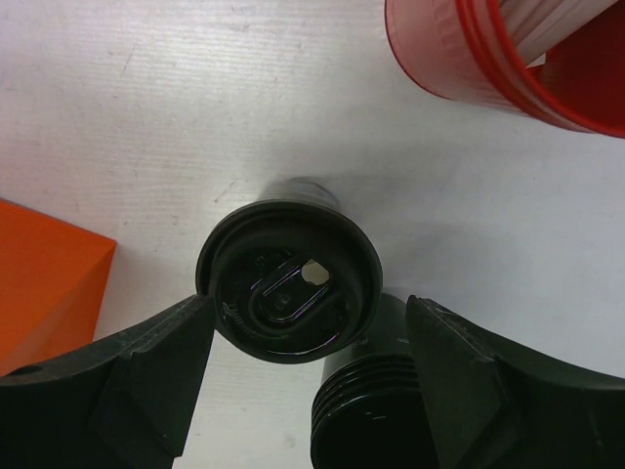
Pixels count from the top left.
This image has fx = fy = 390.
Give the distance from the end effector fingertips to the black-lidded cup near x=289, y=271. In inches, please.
0.9
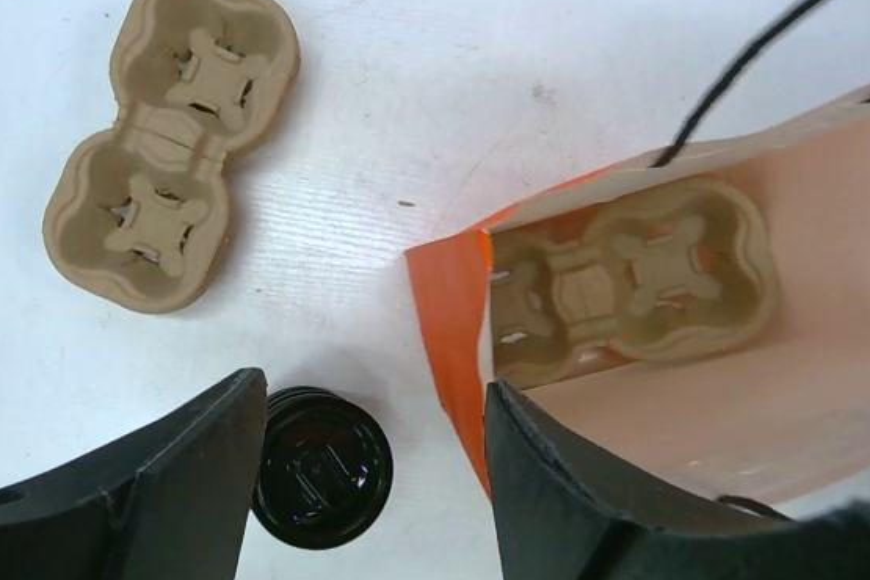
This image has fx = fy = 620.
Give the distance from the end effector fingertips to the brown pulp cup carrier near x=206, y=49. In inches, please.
13.9
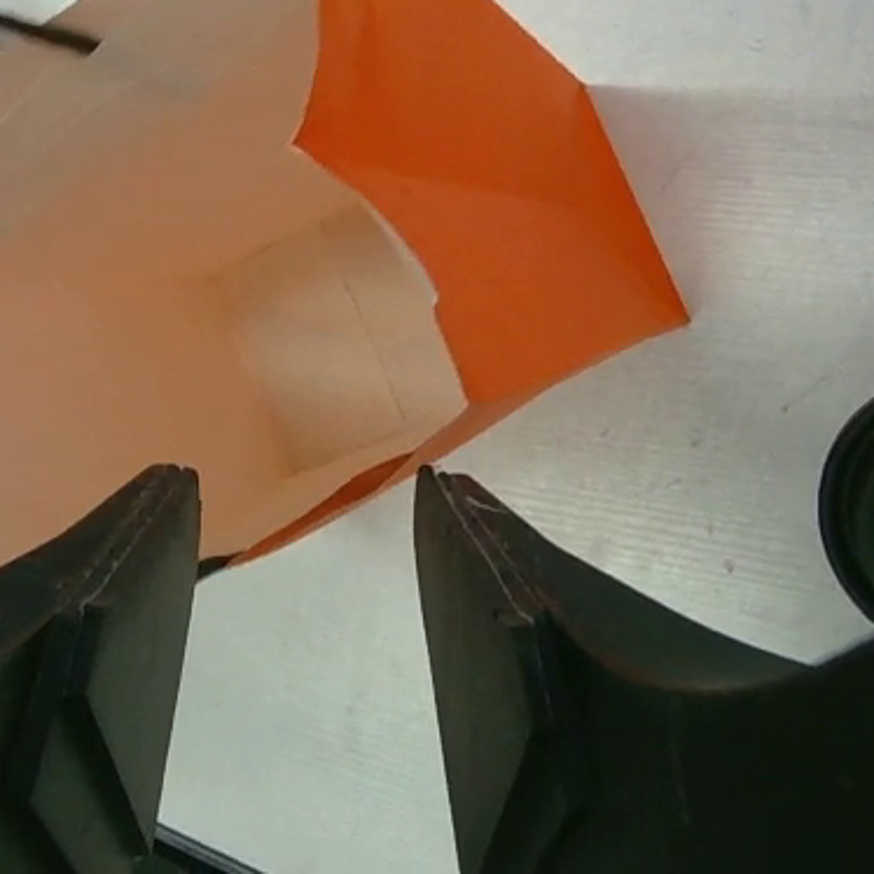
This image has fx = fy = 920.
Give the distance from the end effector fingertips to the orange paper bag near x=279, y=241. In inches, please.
11.9
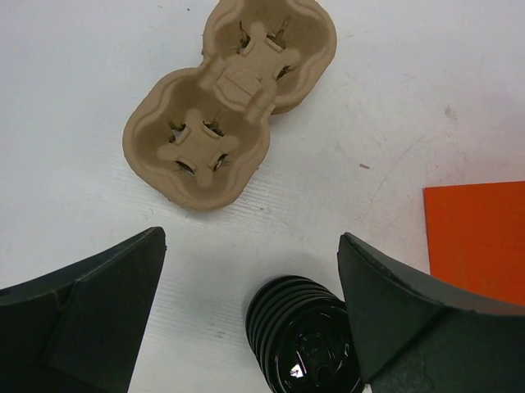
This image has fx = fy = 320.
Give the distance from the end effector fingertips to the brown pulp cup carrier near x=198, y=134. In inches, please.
7.0
